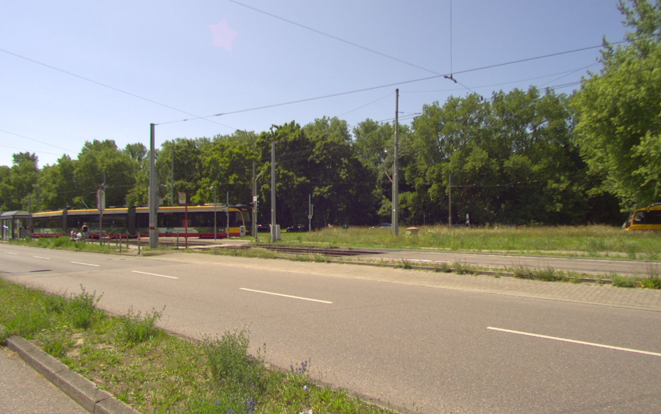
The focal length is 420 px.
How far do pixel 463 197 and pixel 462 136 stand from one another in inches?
459

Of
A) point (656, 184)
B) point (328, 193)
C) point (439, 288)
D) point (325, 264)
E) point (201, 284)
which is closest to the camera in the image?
point (439, 288)

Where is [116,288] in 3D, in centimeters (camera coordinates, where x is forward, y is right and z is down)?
(1019, -531, 196)

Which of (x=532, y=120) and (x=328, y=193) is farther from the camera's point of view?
(x=532, y=120)

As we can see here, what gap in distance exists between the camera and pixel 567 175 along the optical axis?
219ft

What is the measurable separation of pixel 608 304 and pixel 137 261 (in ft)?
58.1

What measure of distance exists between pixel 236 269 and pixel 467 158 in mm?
60504

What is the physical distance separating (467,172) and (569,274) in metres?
58.6

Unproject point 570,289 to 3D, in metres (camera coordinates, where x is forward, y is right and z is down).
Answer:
(9.97, 5.55, 1.86)

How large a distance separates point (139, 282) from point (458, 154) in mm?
64662

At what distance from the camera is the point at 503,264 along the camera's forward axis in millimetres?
15171

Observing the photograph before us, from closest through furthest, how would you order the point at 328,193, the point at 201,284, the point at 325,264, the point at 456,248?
1. the point at 201,284
2. the point at 325,264
3. the point at 456,248
4. the point at 328,193

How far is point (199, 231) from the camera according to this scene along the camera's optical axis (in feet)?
137

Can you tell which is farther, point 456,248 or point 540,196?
point 540,196

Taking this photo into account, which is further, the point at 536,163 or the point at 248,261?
the point at 536,163

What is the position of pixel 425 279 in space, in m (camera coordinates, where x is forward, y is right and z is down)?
(11.91, 2.65, 1.97)

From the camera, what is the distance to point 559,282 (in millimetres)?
10646

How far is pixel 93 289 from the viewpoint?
387 inches

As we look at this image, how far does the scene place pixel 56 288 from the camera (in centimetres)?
1005

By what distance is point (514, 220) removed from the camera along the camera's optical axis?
6809 cm

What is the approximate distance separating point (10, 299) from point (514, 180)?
79104 mm

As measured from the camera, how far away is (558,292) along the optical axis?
31.4 feet

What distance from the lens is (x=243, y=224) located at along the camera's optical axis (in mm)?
41294
